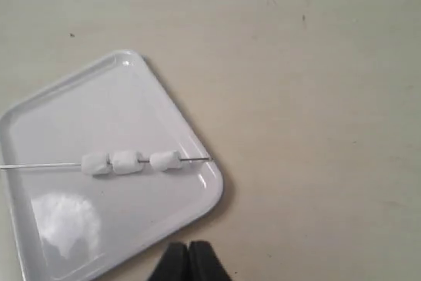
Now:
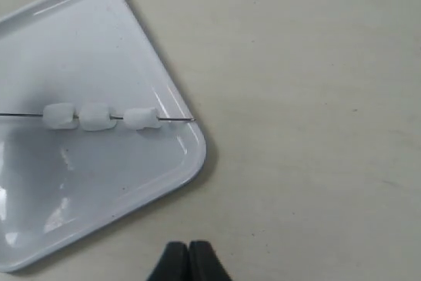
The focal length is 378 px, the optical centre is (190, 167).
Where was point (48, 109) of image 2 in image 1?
[85, 158]
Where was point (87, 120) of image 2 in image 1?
[119, 165]
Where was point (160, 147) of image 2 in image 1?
[182, 184]
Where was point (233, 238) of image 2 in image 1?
[251, 260]
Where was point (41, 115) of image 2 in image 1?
[80, 164]
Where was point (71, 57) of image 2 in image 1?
[104, 115]
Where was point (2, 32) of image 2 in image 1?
[46, 99]
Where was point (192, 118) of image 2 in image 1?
[209, 158]
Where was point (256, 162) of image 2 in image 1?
[268, 191]
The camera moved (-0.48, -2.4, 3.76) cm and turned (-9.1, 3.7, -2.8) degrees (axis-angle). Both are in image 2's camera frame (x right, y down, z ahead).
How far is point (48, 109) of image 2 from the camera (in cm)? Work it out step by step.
Match in image 1: (85, 158)
Lens distortion: small
Without the rotation = (85, 158) rotated by (9.1, -3.7, 2.8) degrees = (58, 90)
Parallax in y = 90 - 109 = -19 px
Pixels from centre = 90 - 167 = -77 px
Depth = (focal length × move down - pixels from centre × move ahead) / parallax = (378 × (-2.4) - (-77) × 3.76) / (-19) = (-907.2 - (-289.52)) / (-19) = -617.68 / (-19) = 32.5 cm
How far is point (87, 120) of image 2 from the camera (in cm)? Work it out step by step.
Match in image 1: (119, 165)
Lens distortion: small
Without the rotation = (119, 165) rotated by (9.1, -3.7, 2.8) degrees = (94, 100)
Parallax in y = 100 - 120 = -20 px
Pixels from centre = 100 - 167 = -67 px
Depth = (focal length × move down - pixels from centre × move ahead) / parallax = (378 × (-2.4) - (-67) × 3.76) / (-20) = (-907.2 - (-251.92)) / (-20) = -655.28 / (-20) = 32.8 cm
